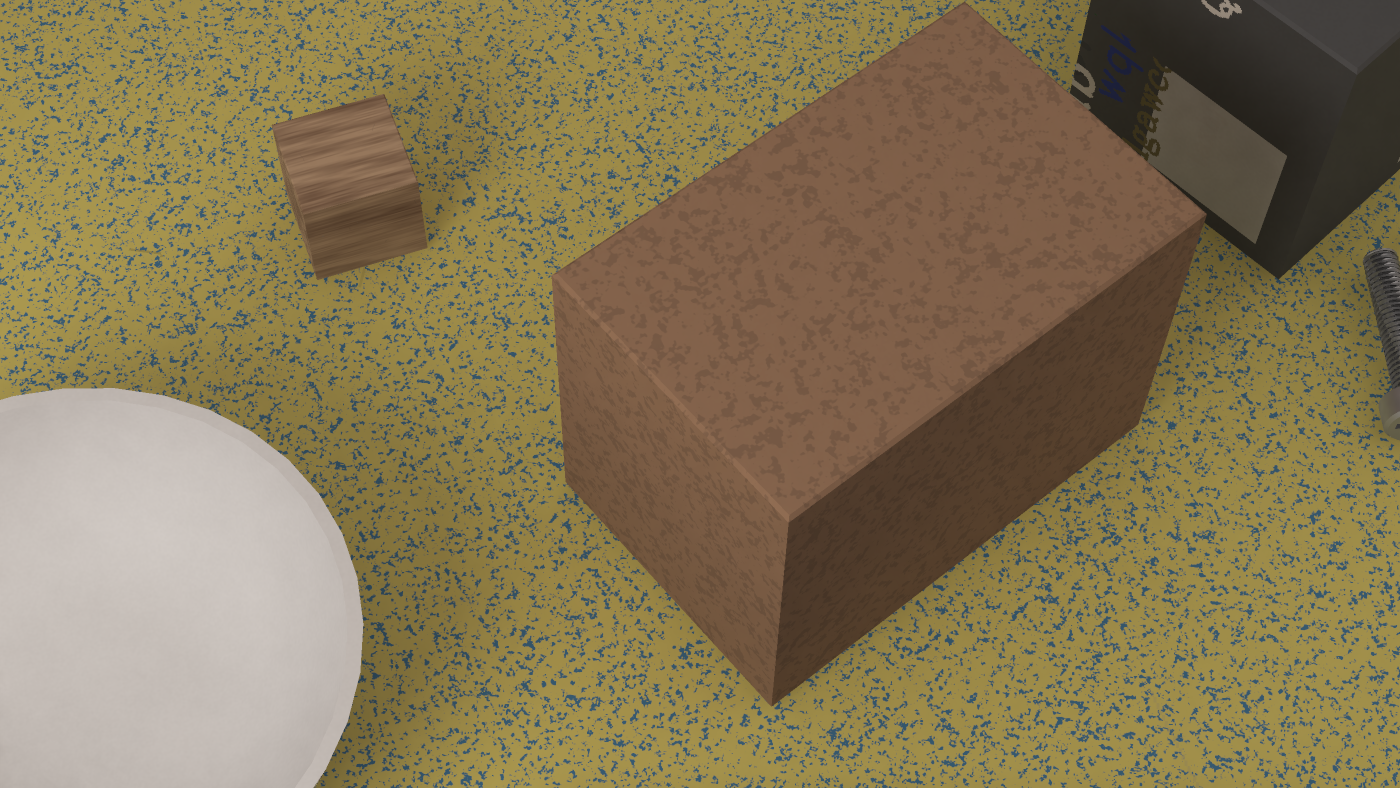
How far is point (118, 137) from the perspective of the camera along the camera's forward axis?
0.578 metres

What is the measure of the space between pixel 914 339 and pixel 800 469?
3.5cm

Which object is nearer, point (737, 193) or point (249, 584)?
point (737, 193)

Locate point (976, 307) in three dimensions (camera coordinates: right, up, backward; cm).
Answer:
(5.2, 1.6, -45.9)

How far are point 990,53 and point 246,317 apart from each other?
0.179m

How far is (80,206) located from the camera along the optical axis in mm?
568

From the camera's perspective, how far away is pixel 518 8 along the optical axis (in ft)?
1.969

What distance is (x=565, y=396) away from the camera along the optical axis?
0.497 m

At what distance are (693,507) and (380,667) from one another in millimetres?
82

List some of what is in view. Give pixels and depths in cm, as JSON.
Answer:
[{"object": "box", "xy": [866, 344], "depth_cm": 45.5}]

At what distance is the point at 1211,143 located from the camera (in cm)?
54.8

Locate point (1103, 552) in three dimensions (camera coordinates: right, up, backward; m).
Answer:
(0.086, -0.034, -0.524)

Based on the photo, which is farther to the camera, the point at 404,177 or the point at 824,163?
the point at 404,177

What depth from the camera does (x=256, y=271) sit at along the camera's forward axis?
55.9cm

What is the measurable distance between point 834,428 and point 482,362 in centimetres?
12.6

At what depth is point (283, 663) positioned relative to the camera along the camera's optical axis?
0.497 meters

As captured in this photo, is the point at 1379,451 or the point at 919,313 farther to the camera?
the point at 1379,451

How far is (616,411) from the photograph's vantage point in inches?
18.77
